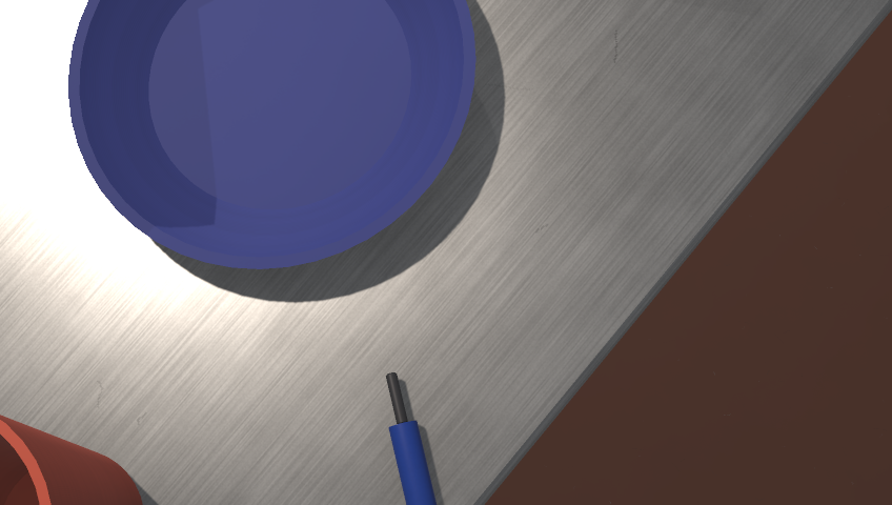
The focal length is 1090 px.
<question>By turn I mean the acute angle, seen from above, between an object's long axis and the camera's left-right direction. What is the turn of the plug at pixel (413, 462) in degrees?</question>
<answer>~76°.</answer>
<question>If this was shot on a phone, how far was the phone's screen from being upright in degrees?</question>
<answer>~77°.</answer>
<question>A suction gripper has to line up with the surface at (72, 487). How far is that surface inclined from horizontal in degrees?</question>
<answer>~83°.</answer>
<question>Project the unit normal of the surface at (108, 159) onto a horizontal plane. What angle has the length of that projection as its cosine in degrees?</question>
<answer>~52°.</answer>
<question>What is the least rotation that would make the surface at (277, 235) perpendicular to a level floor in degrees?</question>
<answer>~55°.</answer>
